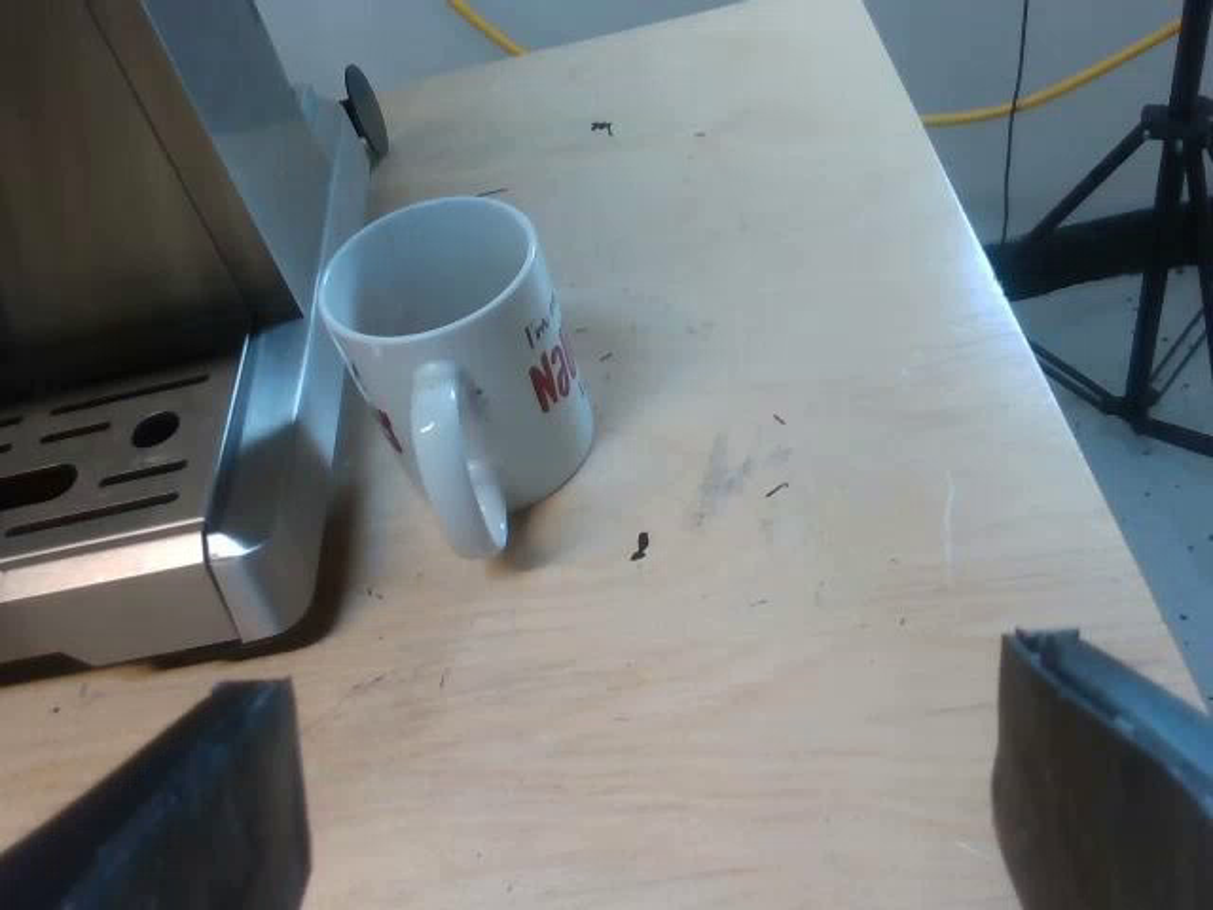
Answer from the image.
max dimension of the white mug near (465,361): 12.3 centimetres.
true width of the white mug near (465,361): 7.8 centimetres.
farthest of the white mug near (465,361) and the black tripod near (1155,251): The black tripod.
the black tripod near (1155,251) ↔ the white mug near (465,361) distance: 112.7 centimetres.
